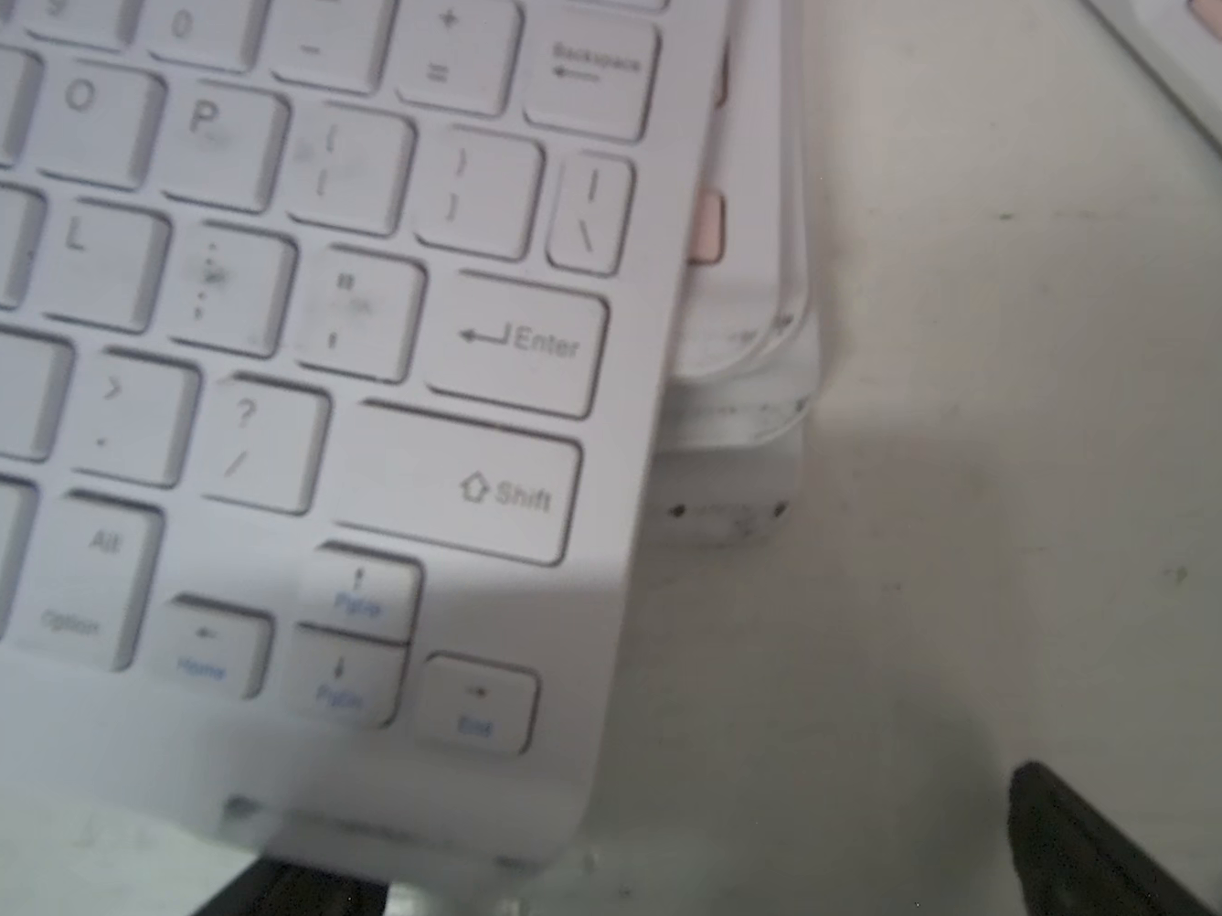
i need the depth for the white keypad at pixel <222, 304>
1. 0.041 meters 2. 0.019 meters 3. 0.184 meters 4. 0.087 meters
4

Verify: width of the white keypad at pixel <222, 304> > 0.04 meters?
1. No 2. Yes
1

